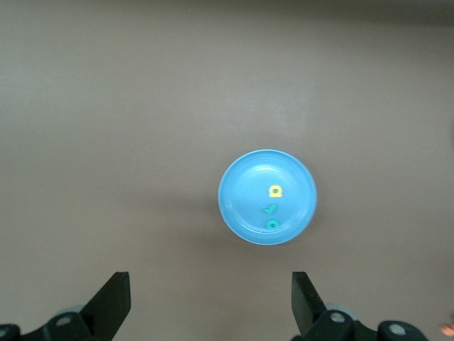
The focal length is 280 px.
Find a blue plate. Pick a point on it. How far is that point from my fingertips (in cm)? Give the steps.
Where the fingertips would meet: at (211, 277), depth ≈ 16.4 cm
Blue plate: at (267, 193), depth ≈ 57.9 cm
Forward = object depth - fingertip depth = 57.9 - 16.4 = 41.5 cm
Right of the fingertips ≈ 9.0 cm
Down from the fingertips ≈ -2.0 cm
Distance = √(forward² + right² + down²) = √(41.5² + 9.0² + (-2.0)²) = 42.5 cm
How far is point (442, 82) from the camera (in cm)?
54.1
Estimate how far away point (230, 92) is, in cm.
57.3
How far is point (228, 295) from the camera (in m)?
0.610
